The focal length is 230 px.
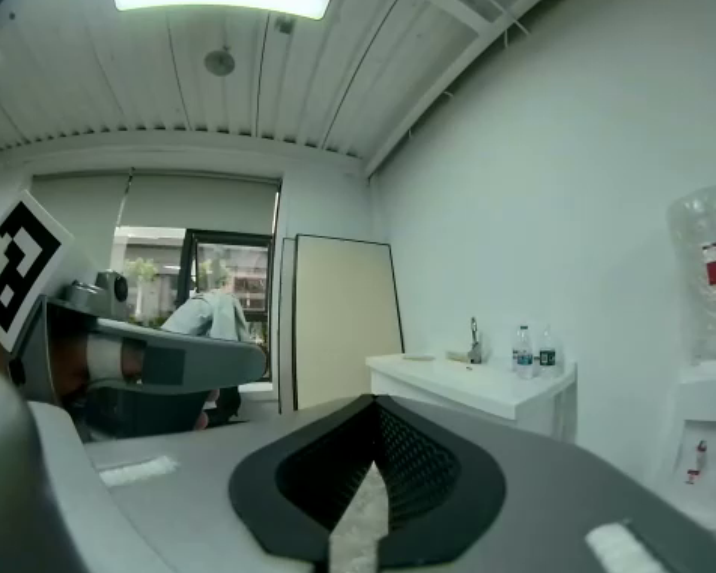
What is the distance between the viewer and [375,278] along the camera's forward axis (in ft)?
6.851

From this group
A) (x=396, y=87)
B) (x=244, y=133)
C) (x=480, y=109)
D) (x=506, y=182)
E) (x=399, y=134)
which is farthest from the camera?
(x=244, y=133)

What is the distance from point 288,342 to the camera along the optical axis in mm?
1937

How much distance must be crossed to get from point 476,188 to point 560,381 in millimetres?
1147

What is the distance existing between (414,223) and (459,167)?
59.6 centimetres

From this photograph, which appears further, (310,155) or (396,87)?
(310,155)

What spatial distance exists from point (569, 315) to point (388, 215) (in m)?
1.841

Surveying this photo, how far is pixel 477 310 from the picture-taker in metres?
1.209

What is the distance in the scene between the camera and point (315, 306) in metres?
1.818

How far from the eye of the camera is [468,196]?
129.2 cm

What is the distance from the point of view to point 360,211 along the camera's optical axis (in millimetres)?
2558

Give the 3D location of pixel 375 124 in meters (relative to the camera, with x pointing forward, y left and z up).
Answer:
(2.031, -0.145, 1.656)

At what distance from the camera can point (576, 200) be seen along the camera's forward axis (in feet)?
2.225

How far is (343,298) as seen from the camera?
1920mm

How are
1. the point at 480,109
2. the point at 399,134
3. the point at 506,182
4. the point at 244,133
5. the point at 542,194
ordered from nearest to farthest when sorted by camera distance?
1. the point at 542,194
2. the point at 506,182
3. the point at 480,109
4. the point at 399,134
5. the point at 244,133

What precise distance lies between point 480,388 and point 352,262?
5.173ft

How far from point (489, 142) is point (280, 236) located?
1.941m

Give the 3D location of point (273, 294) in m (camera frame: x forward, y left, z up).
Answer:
(2.085, 0.795, -0.069)

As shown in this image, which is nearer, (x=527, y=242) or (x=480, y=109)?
(x=527, y=242)

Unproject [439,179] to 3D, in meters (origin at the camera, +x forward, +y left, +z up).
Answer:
(1.548, -0.603, 0.809)

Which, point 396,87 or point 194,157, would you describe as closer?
point 396,87

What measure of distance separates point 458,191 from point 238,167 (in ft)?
7.688

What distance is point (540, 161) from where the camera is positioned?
820mm
